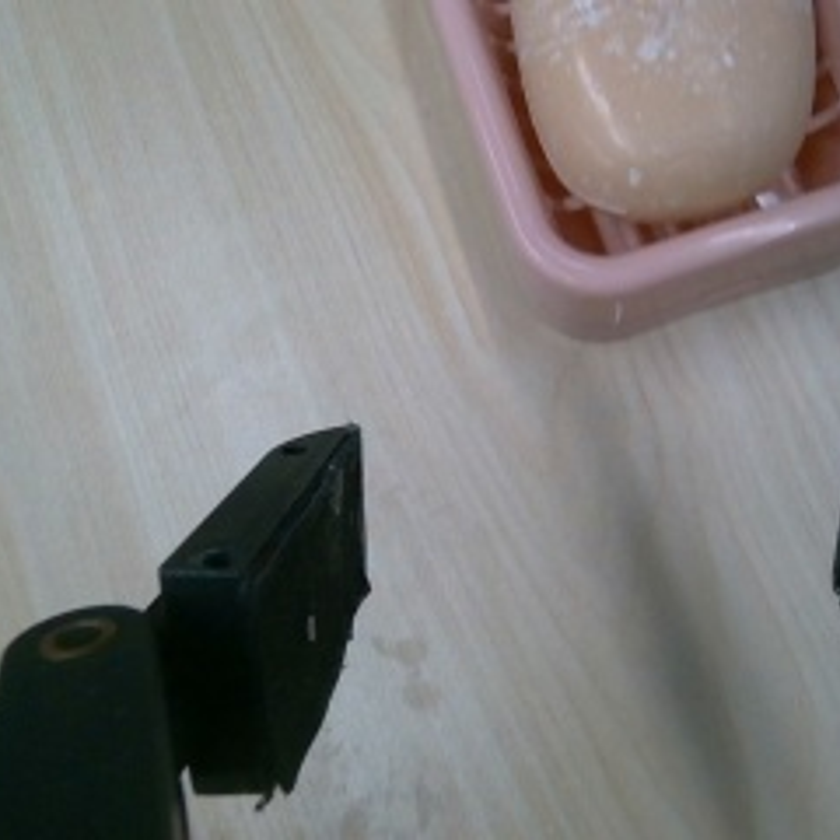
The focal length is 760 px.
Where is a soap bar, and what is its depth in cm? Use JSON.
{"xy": [666, 78], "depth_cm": 13.5}
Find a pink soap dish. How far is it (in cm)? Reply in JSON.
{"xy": [617, 274], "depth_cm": 14.1}
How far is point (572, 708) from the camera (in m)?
0.17
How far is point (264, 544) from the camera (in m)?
0.07
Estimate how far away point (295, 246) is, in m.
0.18
